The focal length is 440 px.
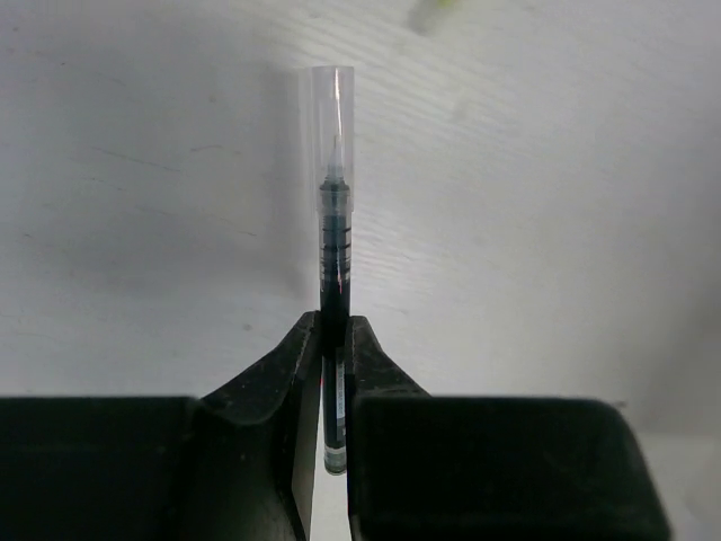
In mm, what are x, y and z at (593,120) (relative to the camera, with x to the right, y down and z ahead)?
(92, -59, 168)

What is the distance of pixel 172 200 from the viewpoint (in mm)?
150

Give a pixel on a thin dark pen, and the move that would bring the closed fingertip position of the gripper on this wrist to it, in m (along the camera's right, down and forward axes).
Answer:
(335, 225), offset (0.000, -0.032, -0.013)

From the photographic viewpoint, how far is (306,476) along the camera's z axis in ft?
0.361

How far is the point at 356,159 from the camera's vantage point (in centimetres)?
15.7

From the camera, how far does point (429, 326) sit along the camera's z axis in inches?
7.58

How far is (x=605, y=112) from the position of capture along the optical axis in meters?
0.168

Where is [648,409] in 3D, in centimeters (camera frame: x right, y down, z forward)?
(16.6, 7.6, 24.5)

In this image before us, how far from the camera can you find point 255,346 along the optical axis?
17.9 centimetres

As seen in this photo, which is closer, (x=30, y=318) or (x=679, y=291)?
(x=30, y=318)

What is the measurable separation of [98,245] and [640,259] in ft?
0.737

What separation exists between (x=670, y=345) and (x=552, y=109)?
0.486 ft

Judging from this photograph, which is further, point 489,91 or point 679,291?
point 679,291

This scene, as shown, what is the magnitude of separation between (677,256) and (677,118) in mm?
65

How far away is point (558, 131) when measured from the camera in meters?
0.167

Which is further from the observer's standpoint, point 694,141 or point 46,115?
point 694,141

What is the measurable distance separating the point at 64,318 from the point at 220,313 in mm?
55

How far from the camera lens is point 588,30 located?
154 millimetres
